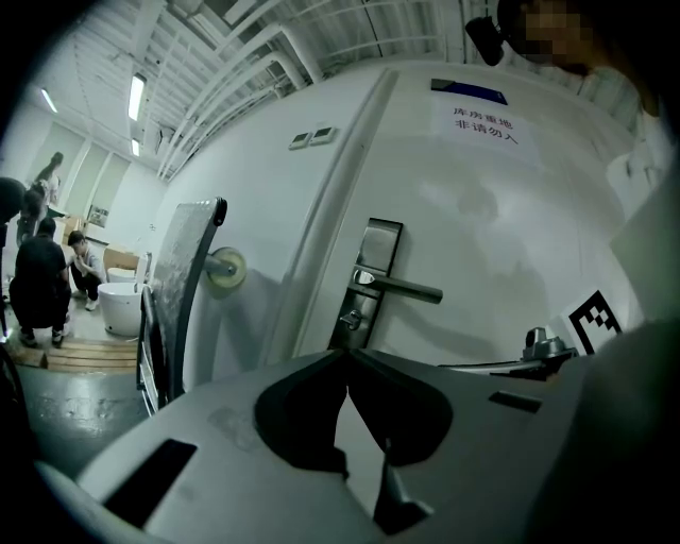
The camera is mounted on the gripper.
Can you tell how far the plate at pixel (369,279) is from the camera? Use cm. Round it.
Around 23 cm

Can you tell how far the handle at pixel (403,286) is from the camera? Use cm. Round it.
Around 21 cm

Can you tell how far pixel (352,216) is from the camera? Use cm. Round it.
Around 34 cm

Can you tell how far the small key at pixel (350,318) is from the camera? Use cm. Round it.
Around 29 cm

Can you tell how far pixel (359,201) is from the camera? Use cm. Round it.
Around 34 cm

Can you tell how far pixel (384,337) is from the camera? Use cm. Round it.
Around 27 cm

